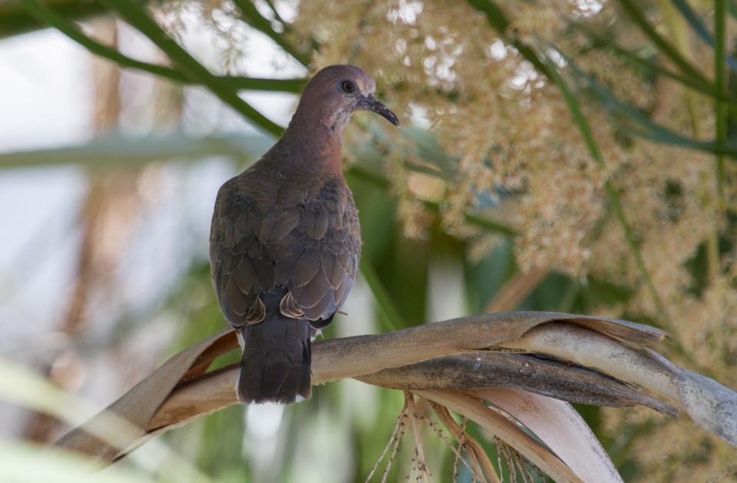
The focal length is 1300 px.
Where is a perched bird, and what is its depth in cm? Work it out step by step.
Pixel: (290, 238)
Endpoints: (253, 401), (332, 65)
Size in pixels = √((332 - 253)² + (401 - 65)²) = 345 px
Real size ≈ 23.5 cm
Depth = focal length × real size / size in pixels = 1300 × 23.5 / 345 = 88.6 cm
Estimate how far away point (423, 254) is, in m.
1.237
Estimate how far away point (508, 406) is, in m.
0.672
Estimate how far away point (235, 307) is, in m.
0.831
